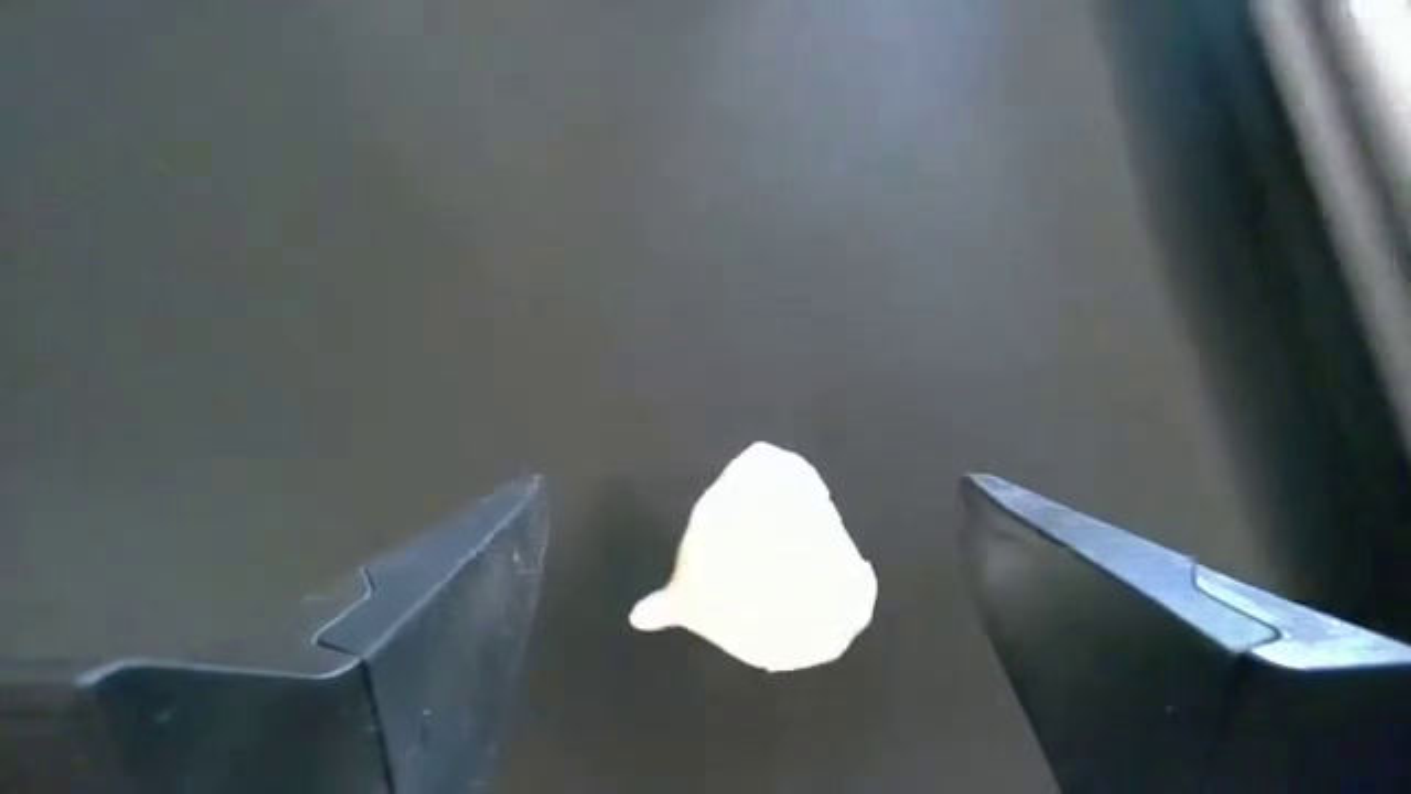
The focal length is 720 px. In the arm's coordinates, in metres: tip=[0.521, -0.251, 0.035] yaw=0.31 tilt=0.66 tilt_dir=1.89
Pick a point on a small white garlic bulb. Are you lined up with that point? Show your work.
Small white garlic bulb: pixel (761, 578)
Going straight down, the gripper lands at: (766, 529)
Error right in the picture ≈ -0.001 m
Error up in the picture ≈ -0.008 m
Picture right, in the arm's axes = (cos(yaw), sin(yaw)) = (cos(0.31), sin(0.31)) = (0.952, 0.305)
Picture up, in the arm's axes = (-sin(yaw), cos(yaw)) = (-0.305, 0.952)
Move = error right * picture right + error up * picture up = -0.001 * (0.952, 0.305) + (-0.008) * (-0.305, 0.952) = (0.001, -0.008) m
Target = tip + move = (0.521, -0.251) + (0.001, -0.008) = (0.522, -0.259) m
Distance to move = sqrt(0.001^2 + (-0.008)^2) = 0.008 m
Lined up (within 0.02 m)? 0.008 < 0.02, so yes
